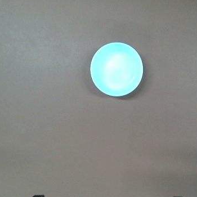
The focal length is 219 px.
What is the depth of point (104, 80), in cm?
53.1
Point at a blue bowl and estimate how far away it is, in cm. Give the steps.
Location: (116, 68)
Edge pixels: (116, 42), (116, 96)
Size in the image = 96 - 42 = 54 px
Actual size ~ 12.5 cm
Depth = focal length * actual size / size in the image = 219 * 12.5 / 54 = 50.7 cm
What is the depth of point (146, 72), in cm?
53.8
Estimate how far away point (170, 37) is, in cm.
52.6
